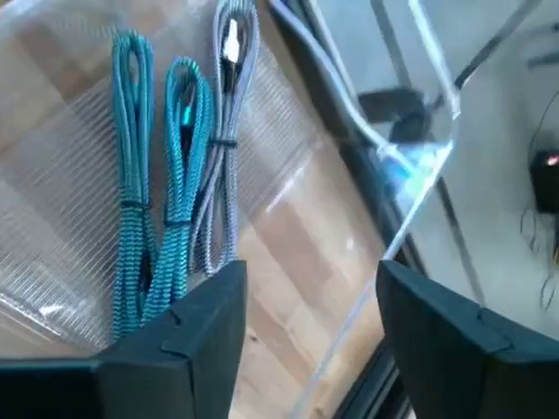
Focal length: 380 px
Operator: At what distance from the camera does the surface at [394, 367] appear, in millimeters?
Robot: 377 mm
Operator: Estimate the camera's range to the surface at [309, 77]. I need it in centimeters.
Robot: 28 cm
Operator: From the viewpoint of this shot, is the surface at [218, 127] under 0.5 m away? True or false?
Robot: true
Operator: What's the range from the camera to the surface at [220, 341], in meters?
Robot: 0.08 m
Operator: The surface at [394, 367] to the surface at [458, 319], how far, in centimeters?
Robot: 35 cm
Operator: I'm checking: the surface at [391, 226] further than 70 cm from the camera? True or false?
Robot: false
